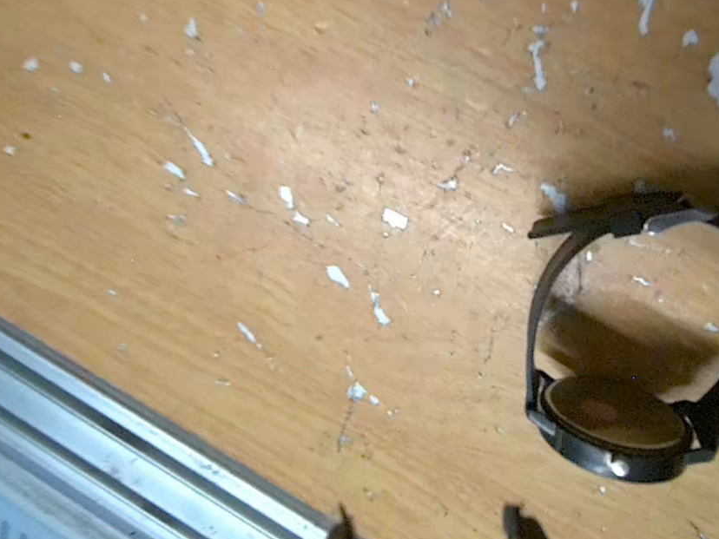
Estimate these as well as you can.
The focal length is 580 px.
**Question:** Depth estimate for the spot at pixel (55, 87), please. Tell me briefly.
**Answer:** It's roughly 21.3 centimeters from the lens.

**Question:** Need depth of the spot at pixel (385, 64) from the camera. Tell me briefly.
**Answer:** Roughly 16.4 centimeters.

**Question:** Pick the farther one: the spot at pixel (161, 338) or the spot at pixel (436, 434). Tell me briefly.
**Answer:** That would be the spot at pixel (161, 338).

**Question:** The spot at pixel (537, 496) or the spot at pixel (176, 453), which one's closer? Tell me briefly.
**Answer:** Should be the spot at pixel (537, 496).

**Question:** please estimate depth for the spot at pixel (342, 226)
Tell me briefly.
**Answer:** Approximately 18.9 centimeters.

